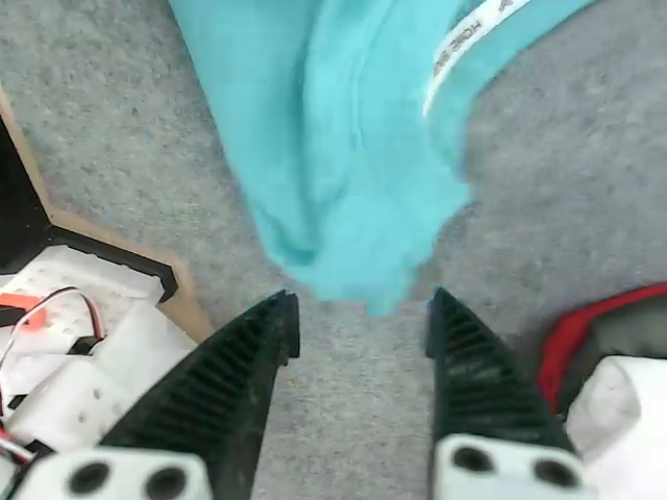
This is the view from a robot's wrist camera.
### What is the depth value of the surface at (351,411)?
approx. 0.269 meters

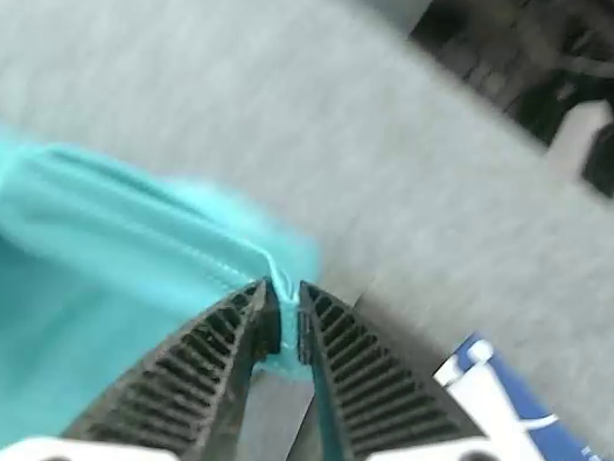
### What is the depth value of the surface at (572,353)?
approx. 0.364 meters

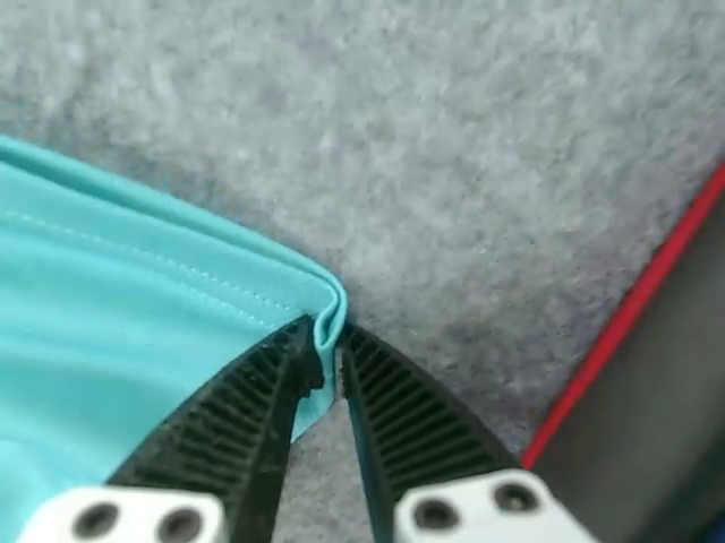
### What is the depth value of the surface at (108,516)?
approx. 0.073 meters

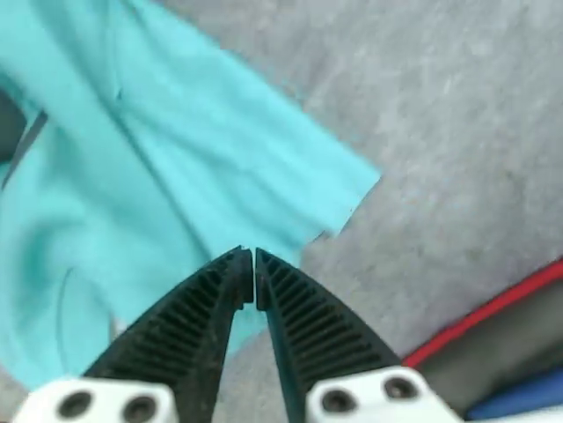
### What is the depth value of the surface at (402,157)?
approx. 0.172 meters

